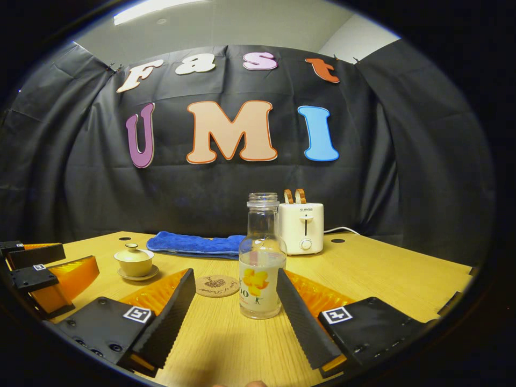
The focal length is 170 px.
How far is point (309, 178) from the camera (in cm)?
66.7
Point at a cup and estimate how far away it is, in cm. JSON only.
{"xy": [135, 262], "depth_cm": 27.8}
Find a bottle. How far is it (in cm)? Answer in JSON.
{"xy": [262, 258], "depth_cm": 18.9}
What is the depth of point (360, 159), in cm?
63.1
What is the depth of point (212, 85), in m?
0.659
